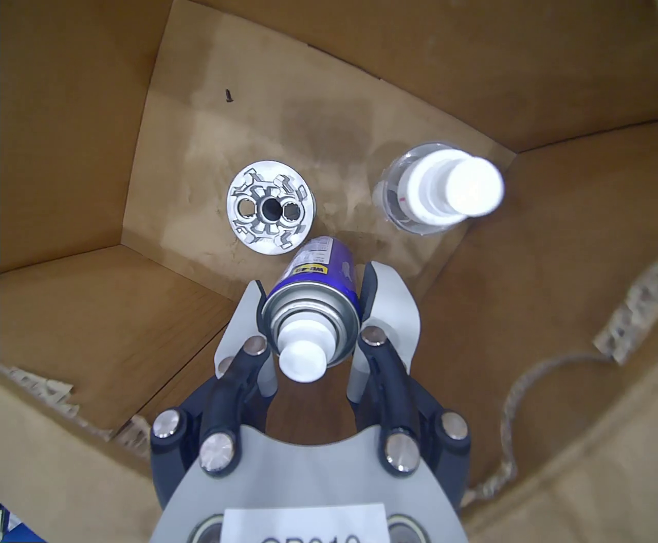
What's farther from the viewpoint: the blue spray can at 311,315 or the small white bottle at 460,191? the blue spray can
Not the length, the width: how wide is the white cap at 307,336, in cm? roughly 2.1 cm
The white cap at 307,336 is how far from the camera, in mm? Depth: 87 mm.
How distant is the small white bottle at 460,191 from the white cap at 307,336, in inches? 2.6 in
